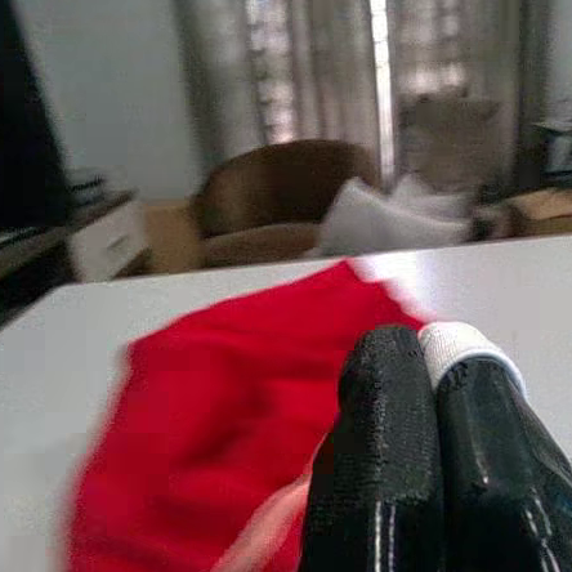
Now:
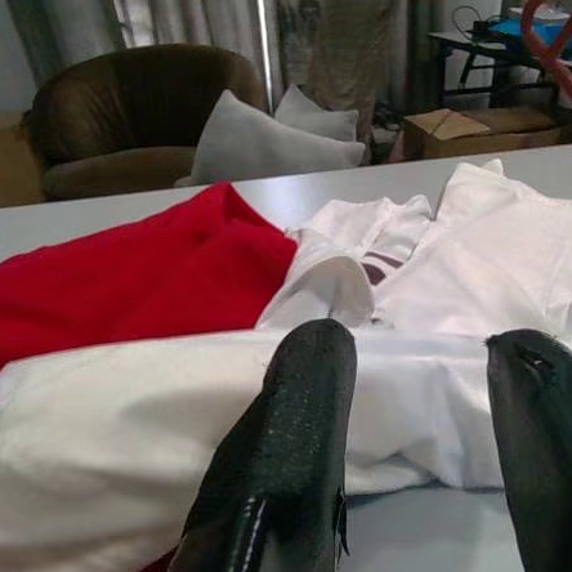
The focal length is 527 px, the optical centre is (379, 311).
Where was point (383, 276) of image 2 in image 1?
hidden
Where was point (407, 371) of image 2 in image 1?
hidden
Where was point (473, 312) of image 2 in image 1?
hidden
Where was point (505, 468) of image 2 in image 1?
on the gripper
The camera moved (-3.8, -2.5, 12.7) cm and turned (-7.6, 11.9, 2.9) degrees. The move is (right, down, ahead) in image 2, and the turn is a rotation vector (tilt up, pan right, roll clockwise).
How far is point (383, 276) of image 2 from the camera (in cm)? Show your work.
In image 1: hidden, so can't triangulate
Estimated depth ≈ 35.1 cm
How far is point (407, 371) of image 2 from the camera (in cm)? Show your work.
In image 1: hidden, so can't triangulate
Estimated depth ≈ 19.5 cm
